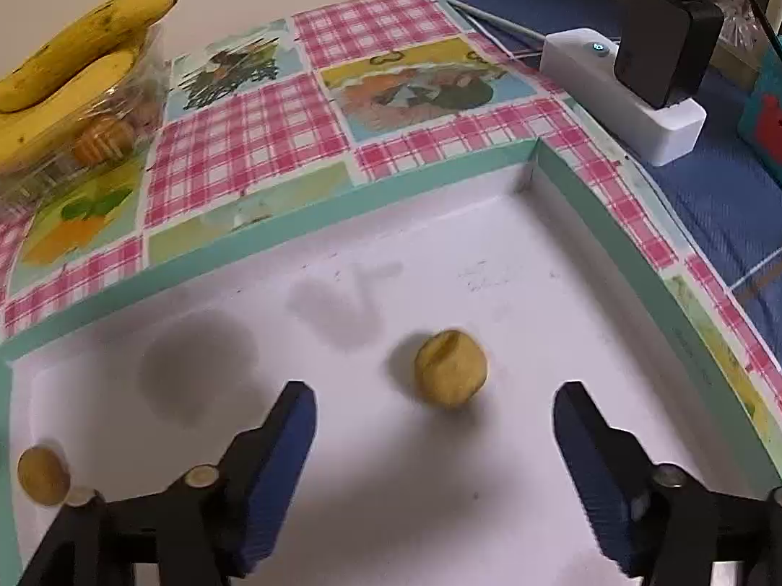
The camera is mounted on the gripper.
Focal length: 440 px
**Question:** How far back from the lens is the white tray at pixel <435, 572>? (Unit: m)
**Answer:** around 0.120 metres

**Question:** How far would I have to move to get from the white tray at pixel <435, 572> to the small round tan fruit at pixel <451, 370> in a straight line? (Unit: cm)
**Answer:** around 6.9 centimetres

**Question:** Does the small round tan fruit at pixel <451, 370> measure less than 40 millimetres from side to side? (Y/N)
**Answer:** Y

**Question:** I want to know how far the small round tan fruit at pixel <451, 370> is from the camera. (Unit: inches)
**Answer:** around 5.5 inches

